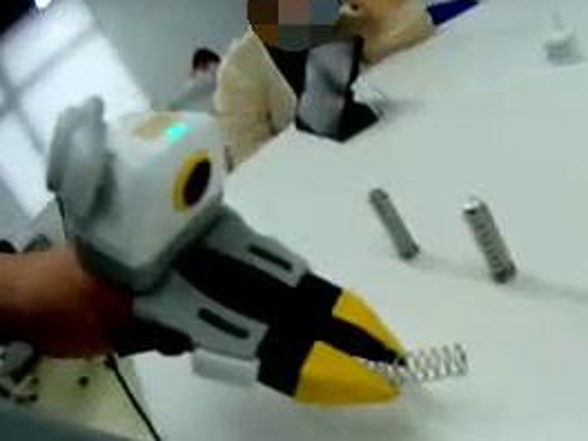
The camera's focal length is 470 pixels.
(1) what is distance between the spot at (286,121) and the spot at (248,45)
[metres]
Solution: 0.208
(2) How far is the spot at (96,404) from where the picture was taken (metres)?
Solution: 2.420
(3) How far is the spot at (444,185) from where the picture was taken (metres)?
Solution: 0.395
(4) Is the spot at (136,201) farther from the camera than the spot at (248,45)? Reply YES or NO.
Solution: NO.
(5) Check if the spot at (170,67) is closer to camera than the spot at (286,121). Reply YES or NO.
Solution: NO.
(6) Give an estimate of the distance between the spot at (145,143) and the spot at (96,404). [metres]
Solution: 2.705
